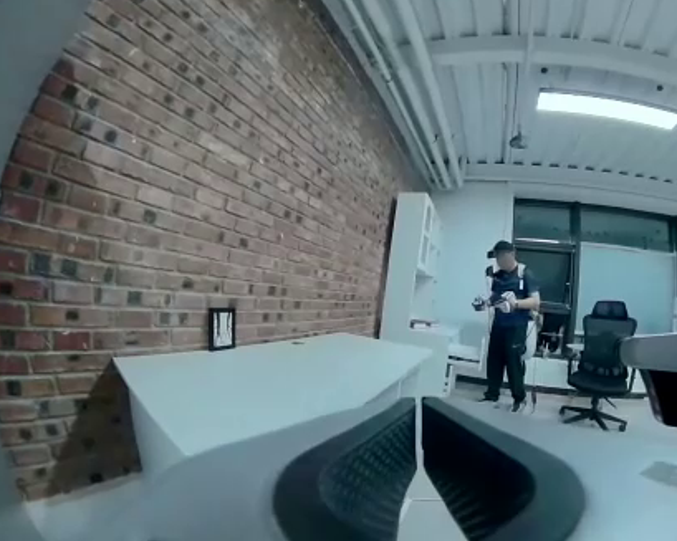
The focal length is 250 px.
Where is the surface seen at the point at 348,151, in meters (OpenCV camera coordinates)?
(0.037, -0.760, 1.546)

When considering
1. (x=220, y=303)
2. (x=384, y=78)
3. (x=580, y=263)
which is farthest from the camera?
(x=580, y=263)

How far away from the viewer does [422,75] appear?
1414 mm

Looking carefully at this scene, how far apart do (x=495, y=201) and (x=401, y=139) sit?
151.9 cm

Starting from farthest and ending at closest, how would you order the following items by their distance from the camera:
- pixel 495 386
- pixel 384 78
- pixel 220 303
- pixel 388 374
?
pixel 495 386 > pixel 384 78 > pixel 220 303 > pixel 388 374

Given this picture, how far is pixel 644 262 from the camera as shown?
5.552ft

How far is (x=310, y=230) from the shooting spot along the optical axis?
1.347m

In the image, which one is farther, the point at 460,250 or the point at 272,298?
the point at 460,250

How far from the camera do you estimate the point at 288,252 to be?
1234mm

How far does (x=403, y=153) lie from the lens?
230.8cm

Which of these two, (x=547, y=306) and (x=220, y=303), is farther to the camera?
(x=547, y=306)

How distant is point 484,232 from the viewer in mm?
2710

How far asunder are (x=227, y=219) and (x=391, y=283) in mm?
1412

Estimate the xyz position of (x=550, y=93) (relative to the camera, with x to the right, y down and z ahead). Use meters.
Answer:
(1.320, -1.258, 1.087)

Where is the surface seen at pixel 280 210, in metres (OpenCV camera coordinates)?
(-0.267, -0.268, 1.163)

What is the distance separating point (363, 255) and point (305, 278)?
62.4cm

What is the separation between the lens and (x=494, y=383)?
1986 mm

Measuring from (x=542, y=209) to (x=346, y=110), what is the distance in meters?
2.946

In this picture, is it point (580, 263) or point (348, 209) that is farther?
point (580, 263)

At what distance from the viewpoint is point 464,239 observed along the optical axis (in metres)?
2.809

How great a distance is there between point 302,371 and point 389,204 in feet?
5.623

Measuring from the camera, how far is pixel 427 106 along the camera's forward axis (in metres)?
1.820

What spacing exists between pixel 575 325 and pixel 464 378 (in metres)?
1.616
